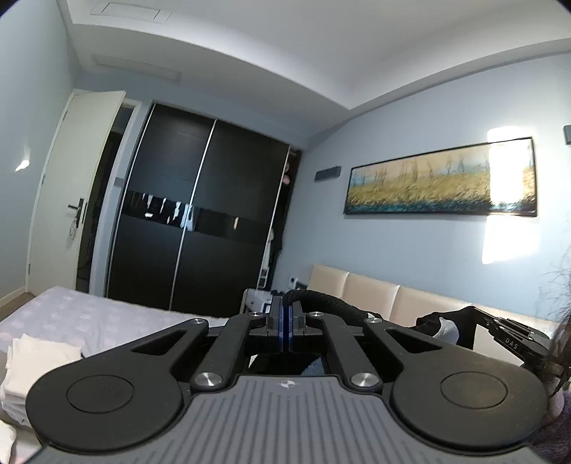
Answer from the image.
<question>In this picture, how far from the camera is the point at <435, 98>? Give it in m.</question>
<answer>About 1.40 m</answer>
<question>Where along the depth axis is the point at <81, 245>, counting from the camera? Give it in m.</question>
<answer>About 1.99 m</answer>
<question>is the point at <101, 50> further away than 3 m from cam
True or false?</question>
<answer>False</answer>
